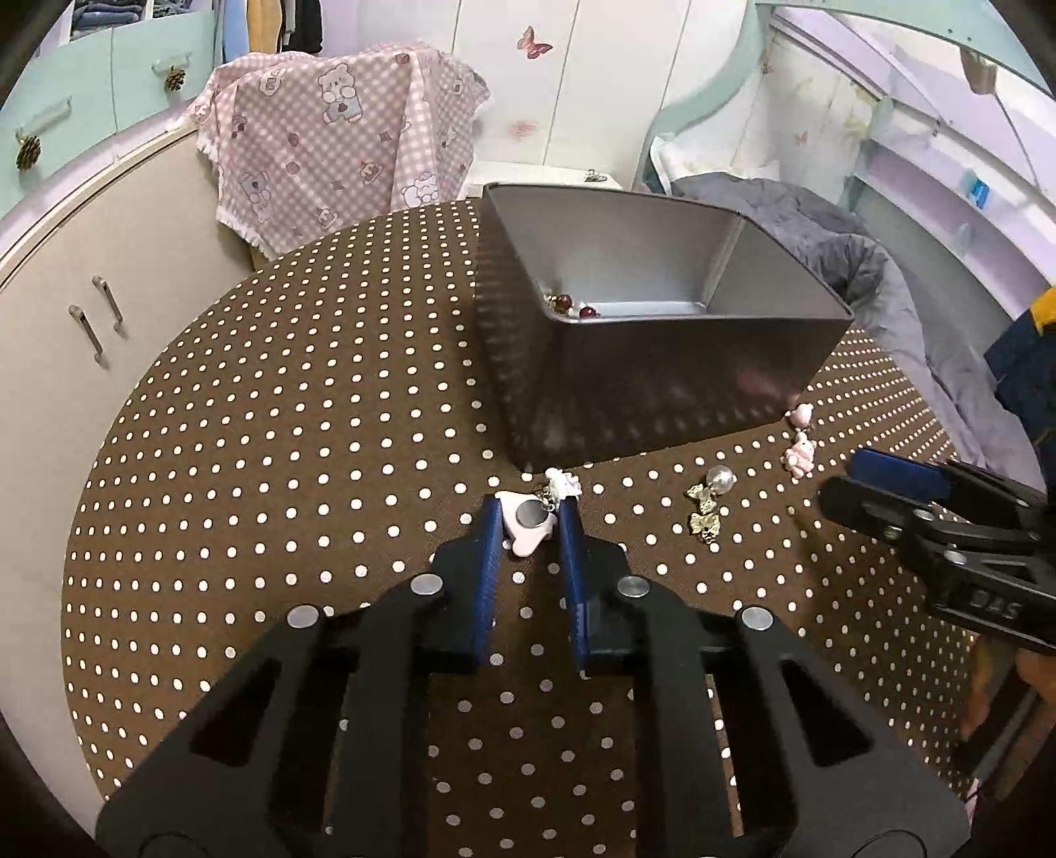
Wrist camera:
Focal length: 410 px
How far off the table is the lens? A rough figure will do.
around 119mm
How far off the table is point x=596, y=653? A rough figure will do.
around 45mm
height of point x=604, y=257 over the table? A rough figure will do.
around 31mm
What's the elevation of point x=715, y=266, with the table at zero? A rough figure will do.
around 32mm
